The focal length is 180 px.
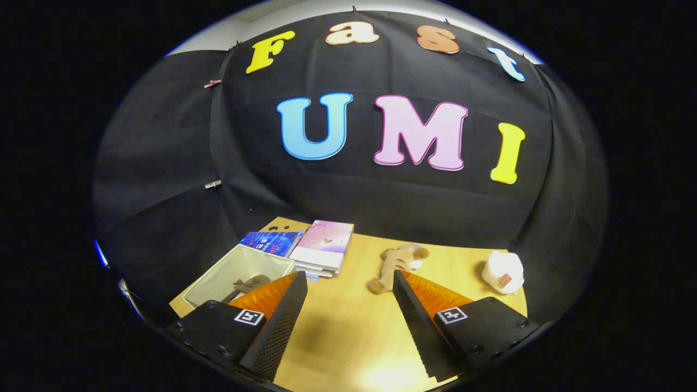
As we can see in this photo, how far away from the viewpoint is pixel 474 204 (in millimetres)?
631

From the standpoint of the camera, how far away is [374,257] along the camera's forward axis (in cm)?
60.6

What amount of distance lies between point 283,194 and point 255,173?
0.714 ft

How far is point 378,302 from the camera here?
0.421 m

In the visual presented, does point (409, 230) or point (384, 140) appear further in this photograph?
point (409, 230)

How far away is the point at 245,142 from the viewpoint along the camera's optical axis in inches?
29.90

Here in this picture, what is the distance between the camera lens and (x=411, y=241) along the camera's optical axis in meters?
0.767

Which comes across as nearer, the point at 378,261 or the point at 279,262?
the point at 279,262

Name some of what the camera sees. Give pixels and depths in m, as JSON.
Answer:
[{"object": "storage box", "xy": [218, 277], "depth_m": 0.315}, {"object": "stuffed animal", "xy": [393, 264], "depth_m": 0.492}, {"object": "wooden table", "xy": [348, 326], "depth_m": 0.348}, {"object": "brownish shoe", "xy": [248, 285], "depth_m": 0.370}, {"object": "blue book", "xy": [270, 242], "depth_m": 0.607}]

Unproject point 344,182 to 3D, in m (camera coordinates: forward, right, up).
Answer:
(0.729, -0.035, 0.099)

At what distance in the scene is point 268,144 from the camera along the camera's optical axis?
73.7cm

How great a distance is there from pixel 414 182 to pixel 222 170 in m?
1.024

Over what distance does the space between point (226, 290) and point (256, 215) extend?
0.684 metres

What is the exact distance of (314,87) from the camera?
0.579 meters

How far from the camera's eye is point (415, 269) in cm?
53.0

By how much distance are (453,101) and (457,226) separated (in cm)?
59.5

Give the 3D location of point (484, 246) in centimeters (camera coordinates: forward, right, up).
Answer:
(68.8, 65.3, -25.0)

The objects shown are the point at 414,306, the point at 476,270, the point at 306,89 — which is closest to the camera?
the point at 414,306
